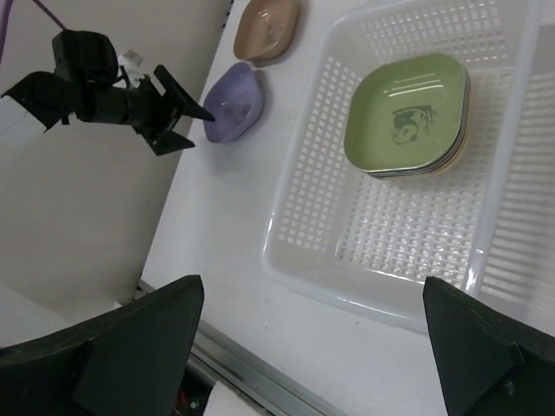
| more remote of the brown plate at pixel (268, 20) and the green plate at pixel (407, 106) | the brown plate |
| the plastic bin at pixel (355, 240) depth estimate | 52.0 cm |
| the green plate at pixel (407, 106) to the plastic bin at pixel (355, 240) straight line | 18.0 cm |
